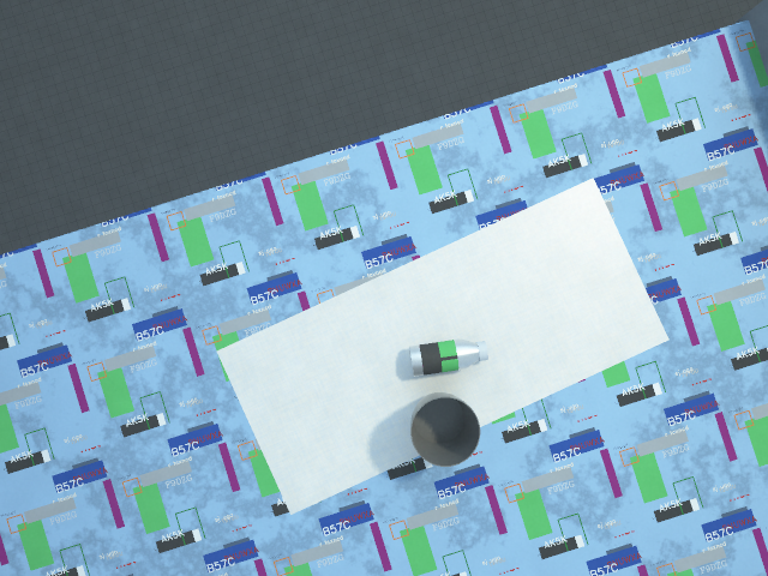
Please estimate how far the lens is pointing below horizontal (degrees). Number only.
89
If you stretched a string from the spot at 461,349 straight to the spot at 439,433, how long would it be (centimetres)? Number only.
14
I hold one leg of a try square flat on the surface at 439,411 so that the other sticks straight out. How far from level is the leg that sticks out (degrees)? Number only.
90
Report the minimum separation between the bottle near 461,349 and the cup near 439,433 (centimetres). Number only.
3
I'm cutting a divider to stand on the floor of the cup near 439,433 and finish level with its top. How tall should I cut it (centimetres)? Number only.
11
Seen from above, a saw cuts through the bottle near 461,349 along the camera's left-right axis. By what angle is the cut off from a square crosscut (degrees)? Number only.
82
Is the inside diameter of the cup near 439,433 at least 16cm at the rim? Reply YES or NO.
NO
